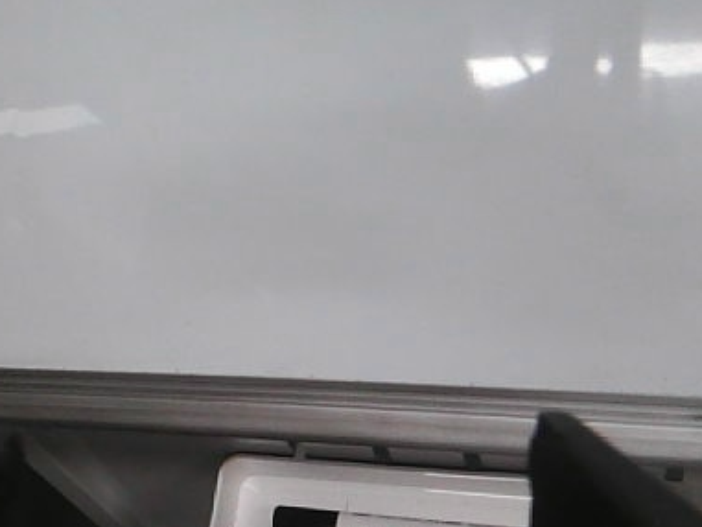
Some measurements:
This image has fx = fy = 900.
Question: Depth reading at the point at <701, 297>?
(a) 485 mm
(b) 64 mm
(c) 247 mm
(d) 126 mm
Answer: c

Question: What is the direct line distance between the point at <371, 157> and the point at <701, 297>?
(a) 59 mm
(b) 95 mm
Answer: b

Question: So how far away from us is the point at <592, 61> in this picture?
(a) 474 mm
(b) 671 mm
(c) 237 mm
(d) 335 mm
Answer: c

Question: I want to know how far the point at <671, 351> is from the camera.
(a) 173 mm
(b) 369 mm
(c) 253 mm
(d) 119 mm
Answer: c

Question: How far away from the viewer does the point at <422, 365> sit?
(a) 527 mm
(b) 272 mm
Answer: b

Question: Please give distance of the point at <671, 351> from the point at <592, 61>.
(a) 40 mm
(b) 81 mm
Answer: b

